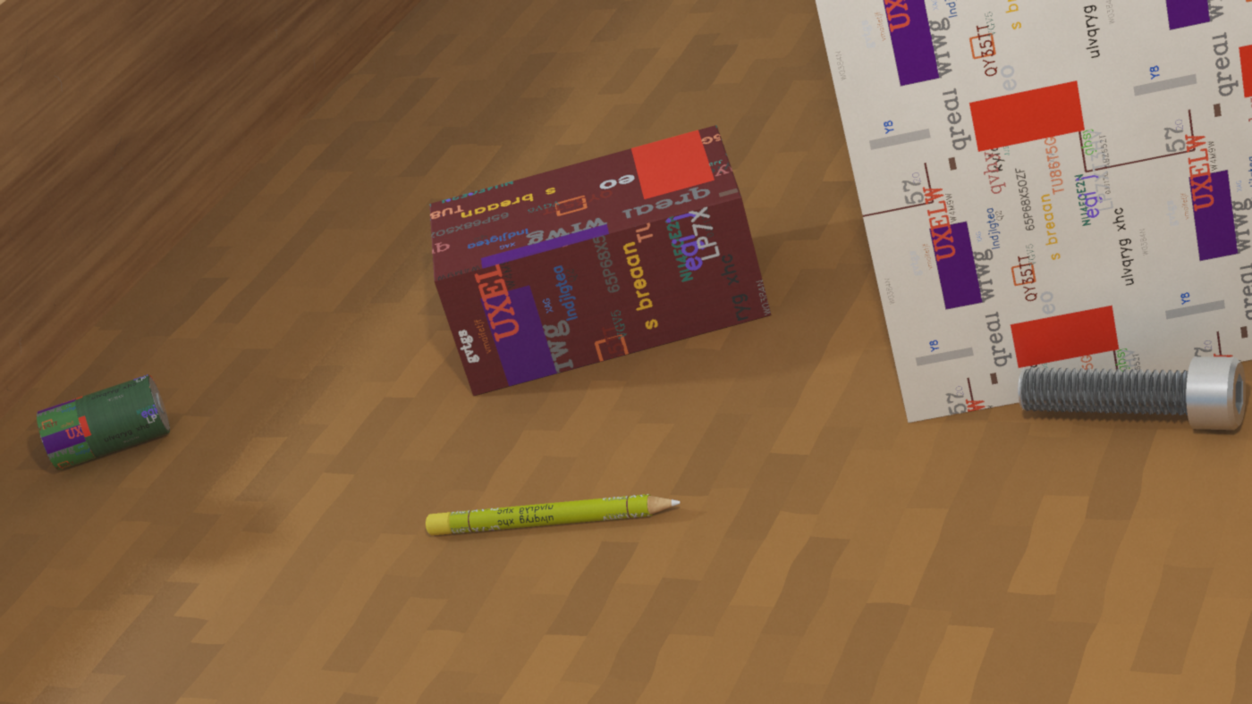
the battery at (103, 422) depth (from camera) (inches): 44.6
the bolt at (1143, 392)–the battery at (103, 422) distance (inches): 20.9
lens-to-pen at (546, 514) distance (inches): 39.0
